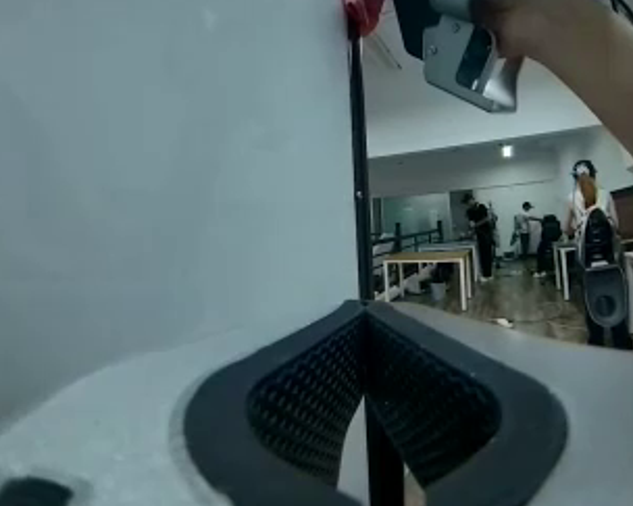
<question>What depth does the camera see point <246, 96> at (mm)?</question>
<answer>135 mm.</answer>
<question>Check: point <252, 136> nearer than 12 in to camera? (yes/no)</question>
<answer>Yes.</answer>
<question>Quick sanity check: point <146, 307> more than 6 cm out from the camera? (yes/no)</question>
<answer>Yes.</answer>
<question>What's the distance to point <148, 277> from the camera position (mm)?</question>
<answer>107 mm.</answer>
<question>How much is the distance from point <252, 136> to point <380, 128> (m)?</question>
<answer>4.034 m.</answer>
